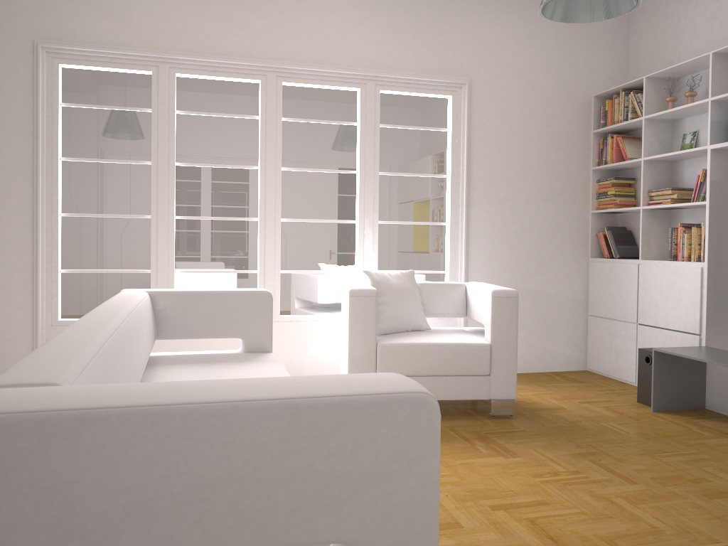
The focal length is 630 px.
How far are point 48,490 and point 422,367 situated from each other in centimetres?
314

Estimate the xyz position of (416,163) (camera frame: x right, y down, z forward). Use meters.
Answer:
(0.44, -0.80, 5.29)

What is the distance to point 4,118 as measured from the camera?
4.42 m

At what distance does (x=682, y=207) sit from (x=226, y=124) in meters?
3.53

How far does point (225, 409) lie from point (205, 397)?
0.04m

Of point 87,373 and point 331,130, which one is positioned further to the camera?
point 331,130

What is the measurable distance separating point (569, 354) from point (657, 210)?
4.83 ft

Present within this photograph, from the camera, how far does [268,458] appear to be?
41.0 inches

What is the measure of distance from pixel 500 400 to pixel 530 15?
3.39m

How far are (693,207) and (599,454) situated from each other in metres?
2.33

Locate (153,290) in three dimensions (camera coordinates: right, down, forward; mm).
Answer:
(-1116, 162, 3336)

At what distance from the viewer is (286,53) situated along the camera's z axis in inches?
194

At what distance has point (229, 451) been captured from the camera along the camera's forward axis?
3.36 feet

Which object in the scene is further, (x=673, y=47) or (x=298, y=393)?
(x=673, y=47)

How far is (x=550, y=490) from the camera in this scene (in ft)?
9.41

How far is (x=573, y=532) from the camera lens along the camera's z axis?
2.45 m

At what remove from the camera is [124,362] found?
1.85 meters

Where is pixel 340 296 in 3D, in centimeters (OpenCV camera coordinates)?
(-19, 30, 514)

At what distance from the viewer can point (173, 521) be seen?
100 centimetres

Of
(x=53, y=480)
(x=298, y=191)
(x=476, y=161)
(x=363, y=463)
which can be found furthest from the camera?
(x=476, y=161)

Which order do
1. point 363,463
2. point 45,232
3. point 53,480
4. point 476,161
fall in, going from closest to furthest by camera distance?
point 53,480 < point 363,463 < point 45,232 < point 476,161

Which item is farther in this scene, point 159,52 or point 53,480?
point 159,52

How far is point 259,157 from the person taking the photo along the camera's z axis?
4909 millimetres
